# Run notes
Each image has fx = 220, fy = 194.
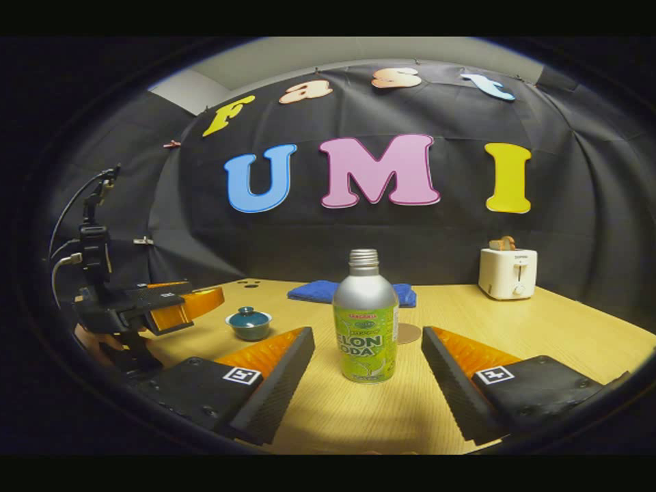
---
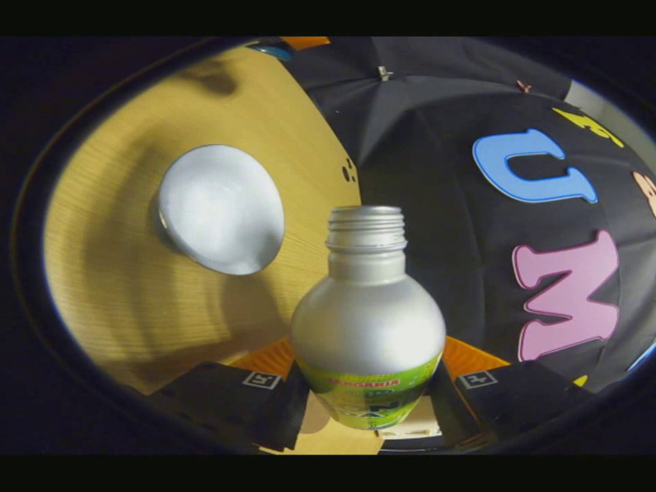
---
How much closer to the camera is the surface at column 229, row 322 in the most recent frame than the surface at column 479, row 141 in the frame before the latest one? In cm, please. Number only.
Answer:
36.4
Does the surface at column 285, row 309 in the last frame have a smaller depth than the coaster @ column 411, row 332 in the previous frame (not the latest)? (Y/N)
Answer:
Y
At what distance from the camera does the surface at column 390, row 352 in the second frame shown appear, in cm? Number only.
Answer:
6.7
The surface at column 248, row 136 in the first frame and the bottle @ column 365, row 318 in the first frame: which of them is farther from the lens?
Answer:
surface at column 248, row 136 in the first frame
